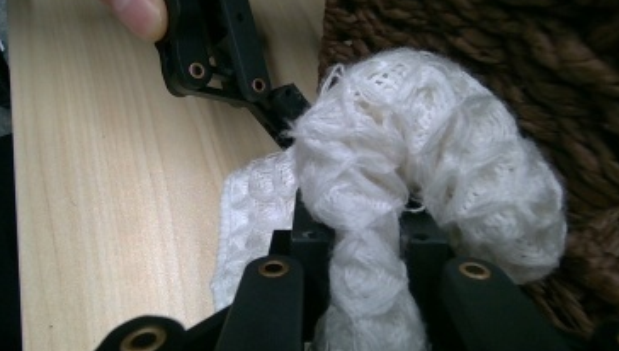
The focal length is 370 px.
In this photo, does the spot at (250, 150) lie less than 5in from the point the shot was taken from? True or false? false
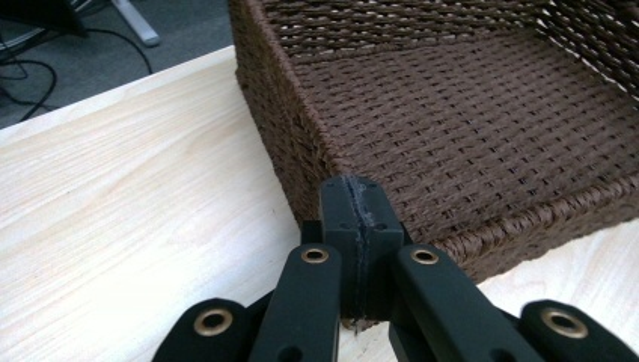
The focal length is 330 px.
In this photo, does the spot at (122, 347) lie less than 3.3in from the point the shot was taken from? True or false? false
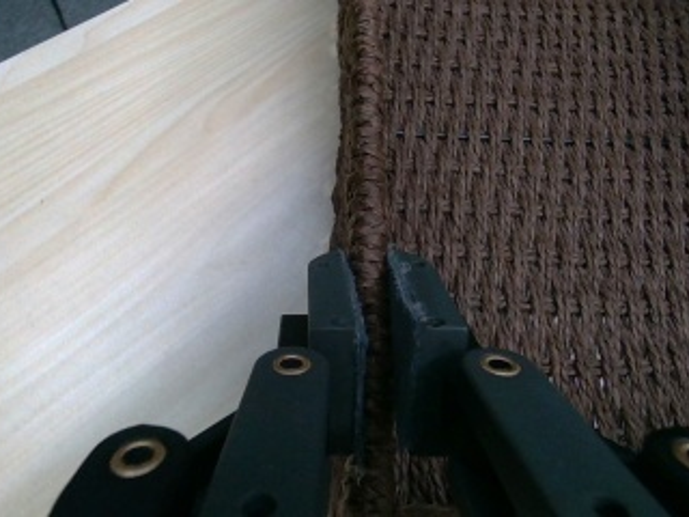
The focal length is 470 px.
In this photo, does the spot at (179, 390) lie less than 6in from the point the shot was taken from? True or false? false
